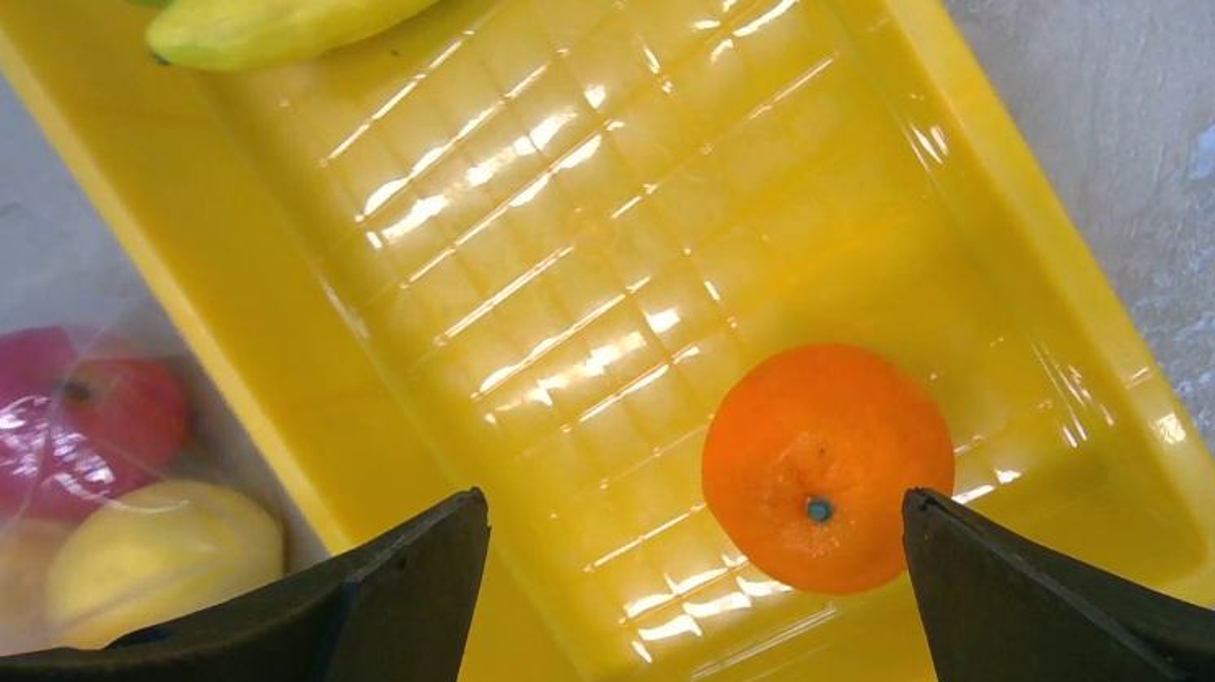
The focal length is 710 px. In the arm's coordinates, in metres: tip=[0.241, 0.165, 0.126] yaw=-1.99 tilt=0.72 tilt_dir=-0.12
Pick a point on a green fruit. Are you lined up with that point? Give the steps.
Green fruit: pixel (214, 33)
Spot straight below the gripper: (741, 472)
Gap right in the picture: about -0.176 m
Gap up in the picture: about 0.133 m
Picture right, in the arm's axes = (cos(yaw), sin(yaw)) = (cos(-1.99), sin(-1.99)) = (-0.407, -0.913)
Picture up, in the arm's axes = (-sin(yaw), cos(yaw)) = (0.913, -0.407)
Move = gap right * picture right + gap up * picture up = -0.176 * (-0.407, -0.913) + 0.133 * (0.913, -0.407) = (0.193, 0.107) m
Target = tip + move = (0.241, 0.165) + (0.193, 0.107) = (0.434, 0.272) m
Distance to move = sqrt(0.193^2 + 0.107^2) = 0.221 m
Lined up (within 0.02 m)? 0.221 >= 0.02, so no
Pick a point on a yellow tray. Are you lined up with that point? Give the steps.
Yellow tray: pixel (481, 228)
Spot straight below the gripper: (741, 472)
Gap right in the picture: about -0.111 m
Gap up in the picture: about 0.074 m
Picture right, in the arm's axes = (cos(yaw), sin(yaw)) = (cos(-1.99), sin(-1.99)) = (-0.407, -0.913)
Picture up, in the arm's axes = (-sin(yaw), cos(yaw)) = (0.913, -0.407)
Move = gap right * picture right + gap up * picture up = -0.111 * (-0.407, -0.913) + 0.074 * (0.913, -0.407) = (0.113, 0.071) m
Target = tip + move = (0.241, 0.165) + (0.113, 0.071) = (0.354, 0.236) m
Distance to move = sqrt(0.113^2 + 0.071^2) = 0.133 m
Lined up (within 0.02 m)? 0.133 >= 0.02, so no
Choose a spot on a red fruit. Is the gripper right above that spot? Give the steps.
Red fruit: pixel (93, 399)
Spot straight below the gripper: (741, 472)
Gap right in the picture: about -0.251 m
Gap up in the picture: about 0.010 m
Picture right, in the arm's axes = (cos(yaw), sin(yaw)) = (cos(-1.99), sin(-1.99)) = (-0.407, -0.913)
Picture up, in the arm's axes = (-sin(yaw), cos(yaw)) = (0.913, -0.407)
Move = gap right * picture right + gap up * picture up = -0.251 * (-0.407, -0.913) + 0.010 * (0.913, -0.407) = (0.111, 0.225) m
Target = tip + move = (0.241, 0.165) + (0.111, 0.225) = (0.352, 0.390) m
Distance to move = sqrt(0.111^2 + 0.225^2) = 0.251 m
Lined up (within 0.02 m)? 0.251 >= 0.02, so no
